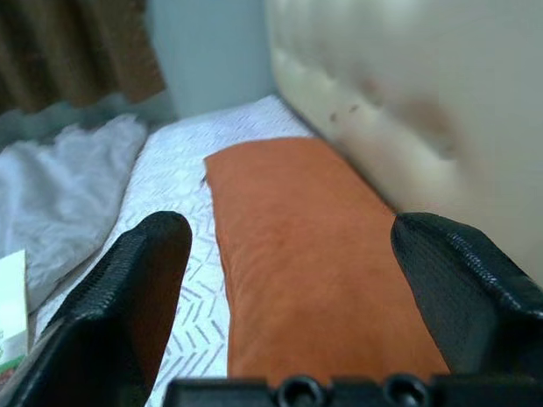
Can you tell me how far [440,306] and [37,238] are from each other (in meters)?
0.687

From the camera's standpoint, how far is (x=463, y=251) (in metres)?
0.072

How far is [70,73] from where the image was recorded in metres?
0.905

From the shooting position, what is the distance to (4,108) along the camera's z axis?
96.5cm

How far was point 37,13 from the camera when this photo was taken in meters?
0.834

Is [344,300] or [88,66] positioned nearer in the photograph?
[344,300]

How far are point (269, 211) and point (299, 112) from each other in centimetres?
52.6

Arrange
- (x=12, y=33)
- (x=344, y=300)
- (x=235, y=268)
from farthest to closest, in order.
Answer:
(x=12, y=33), (x=235, y=268), (x=344, y=300)

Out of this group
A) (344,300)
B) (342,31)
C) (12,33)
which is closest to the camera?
(344,300)

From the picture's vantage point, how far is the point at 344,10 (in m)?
0.523

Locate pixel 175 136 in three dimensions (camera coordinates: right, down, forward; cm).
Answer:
(-26.7, -18.4, 97.6)

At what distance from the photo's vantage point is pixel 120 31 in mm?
881

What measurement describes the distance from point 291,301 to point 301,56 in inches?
24.21

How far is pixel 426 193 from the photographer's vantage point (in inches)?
15.74

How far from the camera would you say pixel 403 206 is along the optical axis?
0.454m

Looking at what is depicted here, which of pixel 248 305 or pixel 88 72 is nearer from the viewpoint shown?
pixel 248 305

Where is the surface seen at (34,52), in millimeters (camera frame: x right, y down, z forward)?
(-616, -392, 906)

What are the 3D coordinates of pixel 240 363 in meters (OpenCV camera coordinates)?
(-0.025, 0.130, 0.287)

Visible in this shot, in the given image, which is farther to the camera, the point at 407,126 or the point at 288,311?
the point at 407,126

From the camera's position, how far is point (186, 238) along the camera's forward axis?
100 mm

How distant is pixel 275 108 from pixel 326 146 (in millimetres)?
484

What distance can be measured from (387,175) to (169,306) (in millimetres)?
445

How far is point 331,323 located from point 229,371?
91mm
